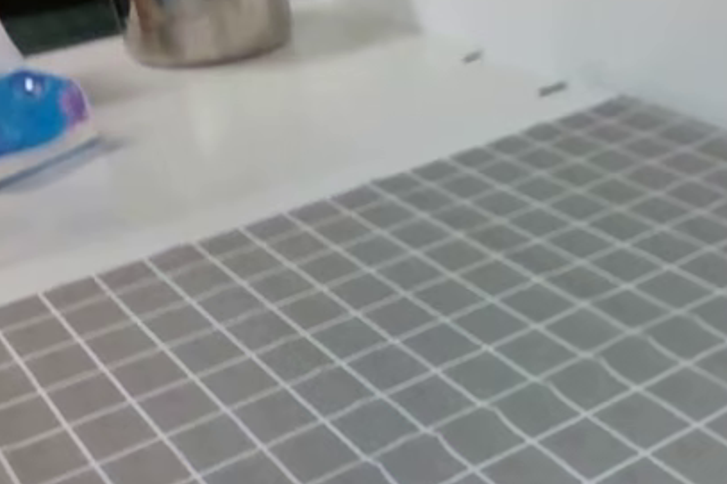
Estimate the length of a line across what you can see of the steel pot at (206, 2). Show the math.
Actual size ≈ 17.4 cm
Edge pixels: (129, 5), (288, 5)
Size in the image = 288 − 129 = 159 px
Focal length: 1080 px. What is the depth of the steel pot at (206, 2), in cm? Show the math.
Distance = focal length × actual size / size in the image = 1080 × 17.4 / 159 = 118.2 cm
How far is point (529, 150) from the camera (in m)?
0.921
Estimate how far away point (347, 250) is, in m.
0.781
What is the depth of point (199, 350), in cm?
67.6
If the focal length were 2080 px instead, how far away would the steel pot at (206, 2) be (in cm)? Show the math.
Distance = focal length × actual size / size in the image = 2080 × 17.4 / 159 = 227.6 cm
